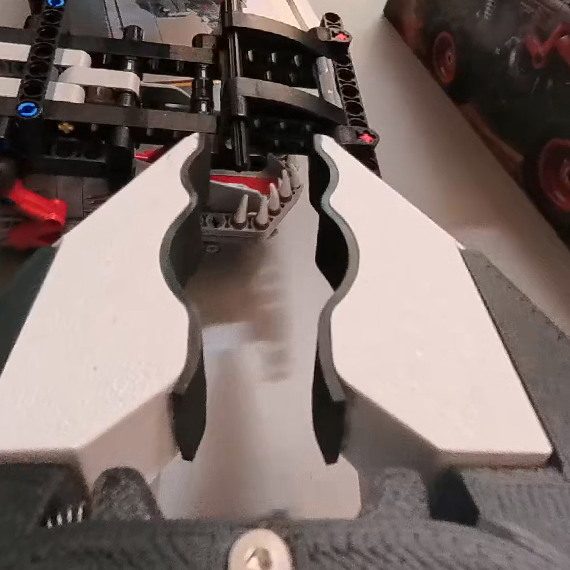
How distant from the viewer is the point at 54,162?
15.1 cm

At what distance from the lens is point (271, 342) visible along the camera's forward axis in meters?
0.210

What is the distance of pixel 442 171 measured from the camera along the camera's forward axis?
0.273 meters

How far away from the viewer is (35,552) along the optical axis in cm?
5.5

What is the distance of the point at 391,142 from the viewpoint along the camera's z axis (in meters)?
0.275

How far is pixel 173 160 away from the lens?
11.4 cm

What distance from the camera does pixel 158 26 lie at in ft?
0.916
